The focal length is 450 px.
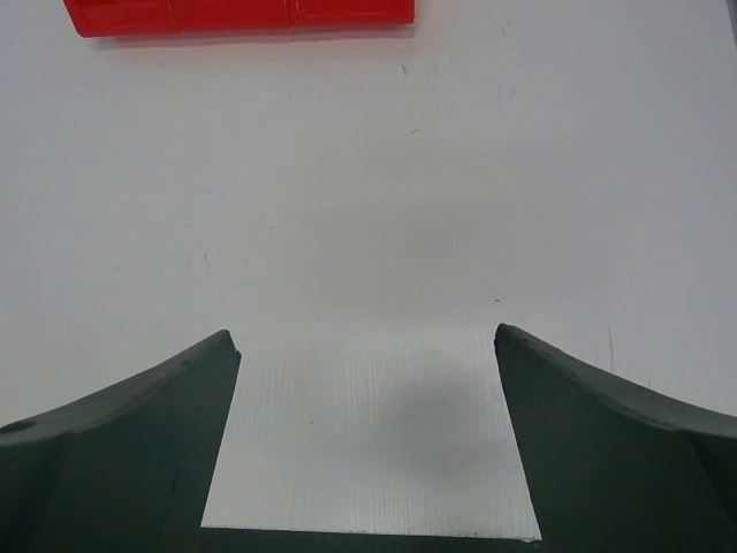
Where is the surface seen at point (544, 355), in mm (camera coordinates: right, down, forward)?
(43, 18, 111)

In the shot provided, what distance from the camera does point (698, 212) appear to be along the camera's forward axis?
36.3 cm

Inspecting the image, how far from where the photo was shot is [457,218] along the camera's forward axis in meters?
0.393

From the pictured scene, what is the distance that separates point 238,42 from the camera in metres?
0.470

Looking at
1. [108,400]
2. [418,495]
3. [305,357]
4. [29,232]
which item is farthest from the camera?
[29,232]

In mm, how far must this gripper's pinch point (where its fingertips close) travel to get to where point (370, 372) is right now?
233

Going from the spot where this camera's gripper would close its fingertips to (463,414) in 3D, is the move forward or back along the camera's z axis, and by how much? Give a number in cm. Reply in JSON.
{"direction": "forward", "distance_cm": 20.8}

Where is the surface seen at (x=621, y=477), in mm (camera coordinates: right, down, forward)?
(43, 33, 76)

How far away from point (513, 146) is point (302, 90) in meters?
0.212

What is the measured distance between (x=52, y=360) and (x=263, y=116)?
31.0 cm

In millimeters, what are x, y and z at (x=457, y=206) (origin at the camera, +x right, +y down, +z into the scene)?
(77, -67, 395)

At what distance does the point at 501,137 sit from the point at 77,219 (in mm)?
424

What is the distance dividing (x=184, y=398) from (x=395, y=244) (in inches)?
11.96

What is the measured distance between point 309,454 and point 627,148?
374 millimetres

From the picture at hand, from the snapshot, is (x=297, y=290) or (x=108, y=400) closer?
(x=108, y=400)

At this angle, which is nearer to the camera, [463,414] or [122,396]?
[122,396]

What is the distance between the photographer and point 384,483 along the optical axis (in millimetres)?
355

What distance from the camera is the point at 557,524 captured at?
103 mm

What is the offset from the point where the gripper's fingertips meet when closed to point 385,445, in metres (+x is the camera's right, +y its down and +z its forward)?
(0.014, 0.113, 0.212)

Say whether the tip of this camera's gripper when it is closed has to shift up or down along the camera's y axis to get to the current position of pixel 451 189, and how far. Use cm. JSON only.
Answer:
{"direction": "up", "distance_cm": 10.0}

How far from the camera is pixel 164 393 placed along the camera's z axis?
0.095 metres

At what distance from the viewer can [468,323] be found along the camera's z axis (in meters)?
0.372

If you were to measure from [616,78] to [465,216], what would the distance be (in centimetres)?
18.5

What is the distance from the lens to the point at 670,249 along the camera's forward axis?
0.360 m

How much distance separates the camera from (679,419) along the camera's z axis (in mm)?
72

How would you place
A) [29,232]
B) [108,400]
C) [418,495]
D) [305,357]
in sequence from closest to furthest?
[108,400], [418,495], [305,357], [29,232]

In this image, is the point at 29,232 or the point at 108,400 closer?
the point at 108,400
